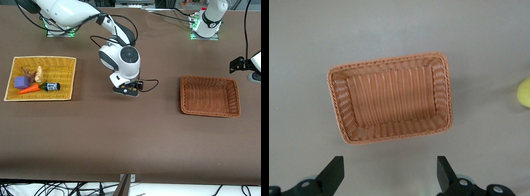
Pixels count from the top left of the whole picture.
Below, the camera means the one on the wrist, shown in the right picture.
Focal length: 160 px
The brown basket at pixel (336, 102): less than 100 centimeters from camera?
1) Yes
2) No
1

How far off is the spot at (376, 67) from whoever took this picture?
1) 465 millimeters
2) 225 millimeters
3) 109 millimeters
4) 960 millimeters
1

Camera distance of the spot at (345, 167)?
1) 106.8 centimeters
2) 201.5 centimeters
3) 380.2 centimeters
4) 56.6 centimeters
4

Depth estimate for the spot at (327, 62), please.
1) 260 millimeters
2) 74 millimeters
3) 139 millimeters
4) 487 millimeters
4

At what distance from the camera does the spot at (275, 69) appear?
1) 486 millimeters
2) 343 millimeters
1

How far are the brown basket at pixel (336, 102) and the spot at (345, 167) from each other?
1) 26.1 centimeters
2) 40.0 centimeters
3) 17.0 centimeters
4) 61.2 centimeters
1

